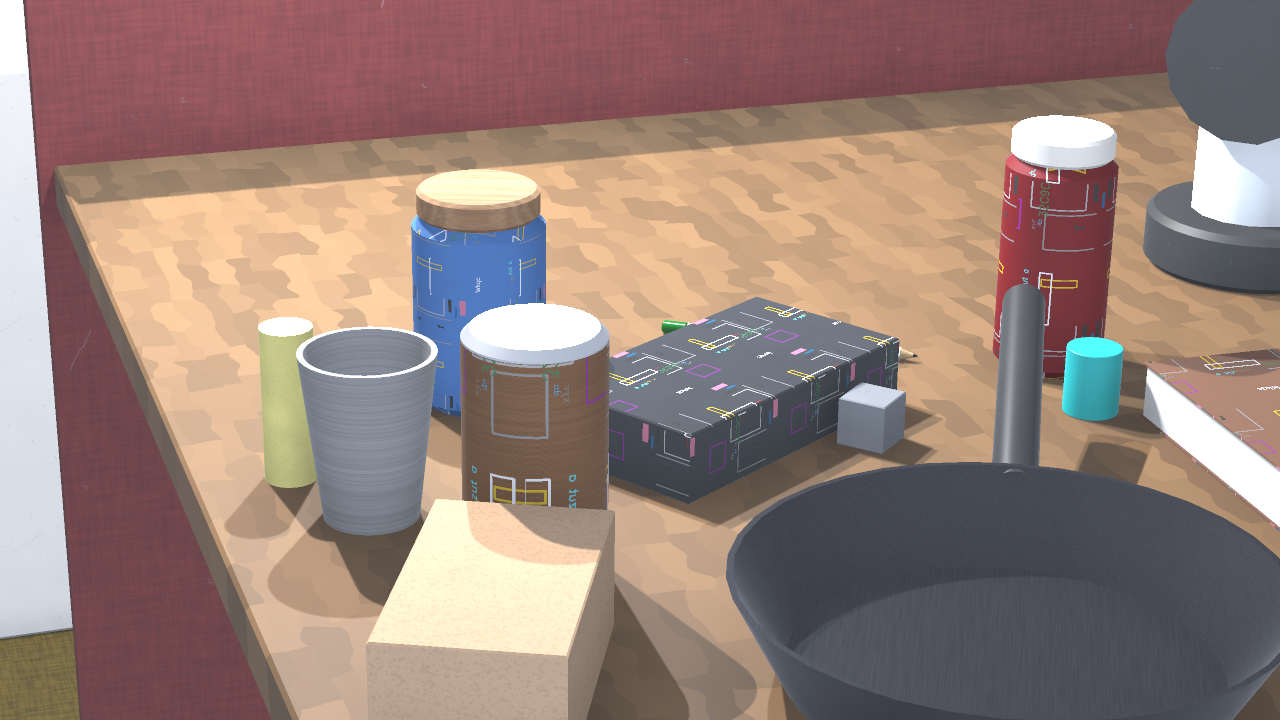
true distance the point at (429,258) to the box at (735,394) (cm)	17
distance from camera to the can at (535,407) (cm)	109
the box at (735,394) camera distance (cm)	126
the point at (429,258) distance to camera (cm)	129
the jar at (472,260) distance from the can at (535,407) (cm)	21
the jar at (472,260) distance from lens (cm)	128
